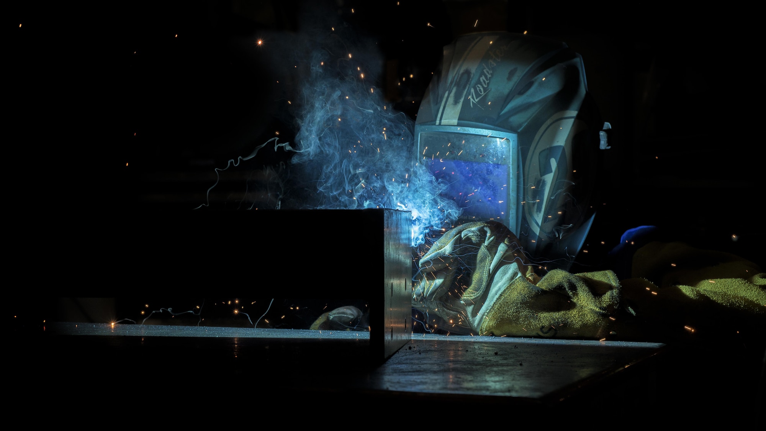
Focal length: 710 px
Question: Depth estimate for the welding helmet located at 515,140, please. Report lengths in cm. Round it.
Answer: around 98 centimeters

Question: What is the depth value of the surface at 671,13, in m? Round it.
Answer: around 1.08 meters

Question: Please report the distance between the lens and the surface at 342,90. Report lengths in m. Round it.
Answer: around 1.03 meters

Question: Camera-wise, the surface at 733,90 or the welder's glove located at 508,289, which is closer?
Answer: the welder's glove located at 508,289

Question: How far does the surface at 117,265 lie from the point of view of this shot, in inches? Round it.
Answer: around 23 inches

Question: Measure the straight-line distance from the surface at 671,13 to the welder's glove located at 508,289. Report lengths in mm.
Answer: around 581 millimeters

